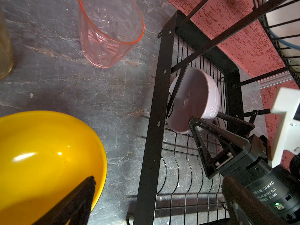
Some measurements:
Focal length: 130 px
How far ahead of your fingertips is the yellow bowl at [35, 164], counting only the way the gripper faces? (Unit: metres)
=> 0.048 m
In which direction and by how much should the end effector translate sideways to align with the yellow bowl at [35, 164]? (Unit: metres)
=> 0.142 m to the left
